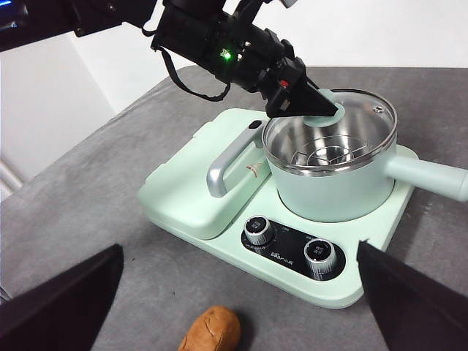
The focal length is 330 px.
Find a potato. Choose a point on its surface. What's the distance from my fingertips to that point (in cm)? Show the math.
Where the fingertips would meet: at (242, 253), depth ≈ 12.3 cm
Potato: at (211, 331), depth ≈ 35.6 cm
Ahead = object depth - fingertip depth = 35.6 - 12.3 = 23.3 cm
Right of the fingertips ≈ -3.1 cm
Down from the fingertips ≈ 13.9 cm
Distance = √(ahead² + right² + down²) = √(23.3² + (-3.1)² + 13.9²) = 27.3 cm
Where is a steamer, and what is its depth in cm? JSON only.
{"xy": [333, 186], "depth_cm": 36.4}
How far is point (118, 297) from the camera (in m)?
0.482
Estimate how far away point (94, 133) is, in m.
0.916
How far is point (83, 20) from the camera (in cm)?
30.7
